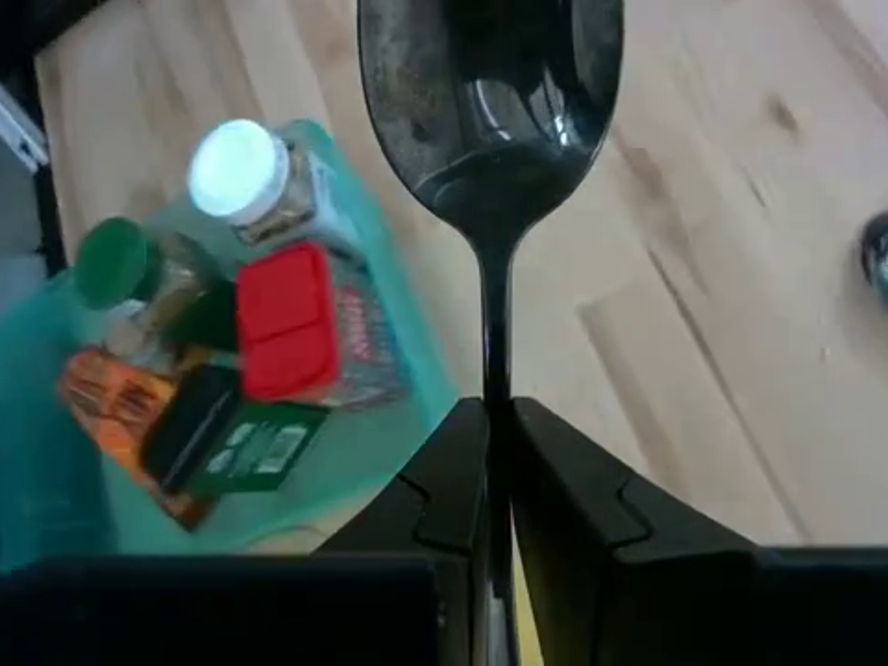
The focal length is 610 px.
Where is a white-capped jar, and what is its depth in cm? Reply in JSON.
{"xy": [239, 167], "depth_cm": 25.6}
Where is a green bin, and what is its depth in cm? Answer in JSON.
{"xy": [30, 387], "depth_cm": 36.1}
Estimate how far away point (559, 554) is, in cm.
7.4
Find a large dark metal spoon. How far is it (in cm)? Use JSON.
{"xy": [493, 93], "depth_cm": 9.8}
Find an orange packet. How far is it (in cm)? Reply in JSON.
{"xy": [113, 400], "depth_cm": 36.0}
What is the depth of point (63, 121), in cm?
47.5
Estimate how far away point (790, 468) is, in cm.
26.8
